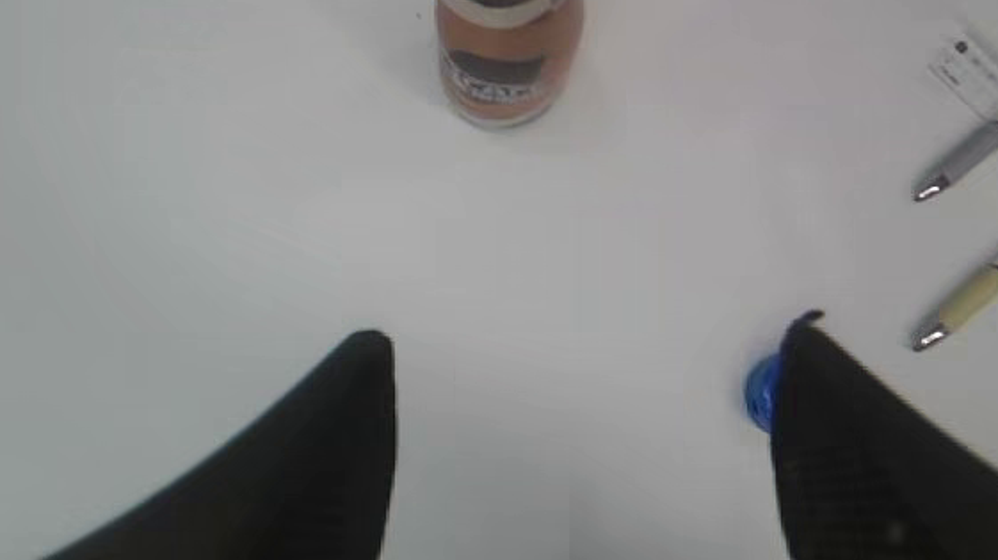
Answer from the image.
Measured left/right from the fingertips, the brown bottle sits 2.4 centimetres left.
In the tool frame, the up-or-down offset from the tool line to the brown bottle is 1.9 centimetres up.
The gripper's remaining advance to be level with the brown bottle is 18.1 centimetres.
